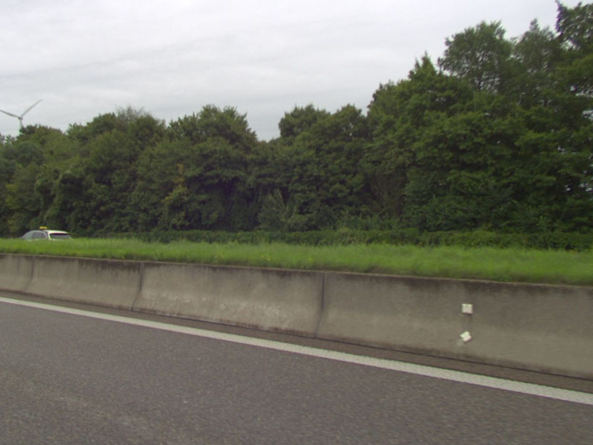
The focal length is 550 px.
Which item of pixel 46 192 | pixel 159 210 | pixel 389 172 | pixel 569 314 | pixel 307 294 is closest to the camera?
pixel 569 314

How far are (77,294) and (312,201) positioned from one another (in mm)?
35374

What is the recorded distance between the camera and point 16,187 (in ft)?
218

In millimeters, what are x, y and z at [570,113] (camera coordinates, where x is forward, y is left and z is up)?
(35946, -16375, 6435)

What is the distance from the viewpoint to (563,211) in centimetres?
3439

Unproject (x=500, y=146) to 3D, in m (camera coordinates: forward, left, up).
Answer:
(35.97, -12.36, 4.56)

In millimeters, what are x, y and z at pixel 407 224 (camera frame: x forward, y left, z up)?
(39902, -7644, -165)

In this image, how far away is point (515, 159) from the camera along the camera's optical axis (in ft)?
119

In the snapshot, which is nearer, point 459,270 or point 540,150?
point 459,270

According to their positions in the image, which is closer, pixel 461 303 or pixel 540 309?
pixel 540 309

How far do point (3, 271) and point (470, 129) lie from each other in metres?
30.3

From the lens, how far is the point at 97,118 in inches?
2866

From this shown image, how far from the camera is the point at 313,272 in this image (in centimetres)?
718

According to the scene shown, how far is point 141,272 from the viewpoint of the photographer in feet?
29.5

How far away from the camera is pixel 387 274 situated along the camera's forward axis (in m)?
6.85

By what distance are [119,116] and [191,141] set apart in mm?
18452

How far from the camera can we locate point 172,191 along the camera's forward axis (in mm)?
52755

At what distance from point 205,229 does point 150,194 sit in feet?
22.1

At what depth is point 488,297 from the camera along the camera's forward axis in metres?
6.04

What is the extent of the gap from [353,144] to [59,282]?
3630cm

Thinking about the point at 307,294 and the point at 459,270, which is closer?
the point at 459,270

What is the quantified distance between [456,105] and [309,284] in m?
33.4

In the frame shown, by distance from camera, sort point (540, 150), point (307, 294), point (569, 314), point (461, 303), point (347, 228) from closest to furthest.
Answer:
1. point (569, 314)
2. point (461, 303)
3. point (307, 294)
4. point (540, 150)
5. point (347, 228)
